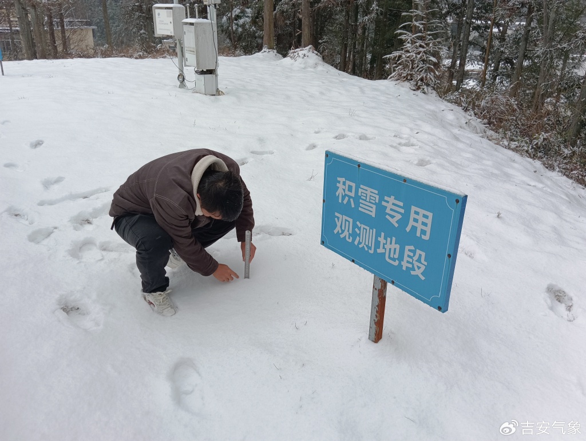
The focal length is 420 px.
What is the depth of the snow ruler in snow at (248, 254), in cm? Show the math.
Edge pixels: (248, 230), (247, 278)
Real size ≈ 34.3 cm
Size in pixels = √((248 - 247)² + (278 - 230)²) = 48 px
Depth = focal length × real size / size in pixels = 420 × 34.3 / 48 = 300.1 cm
